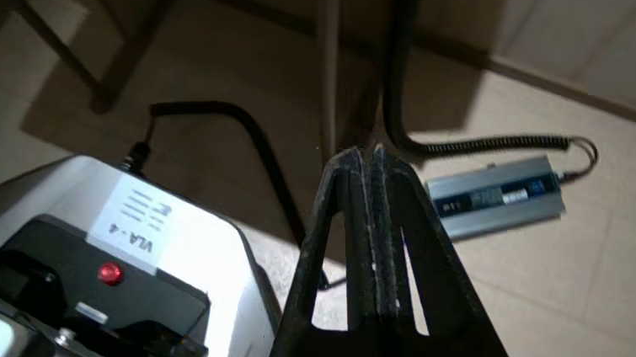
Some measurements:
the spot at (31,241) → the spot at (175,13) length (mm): 562
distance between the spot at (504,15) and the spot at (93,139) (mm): 752
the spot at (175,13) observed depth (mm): 1072
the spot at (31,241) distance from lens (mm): 694
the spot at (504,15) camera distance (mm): 875
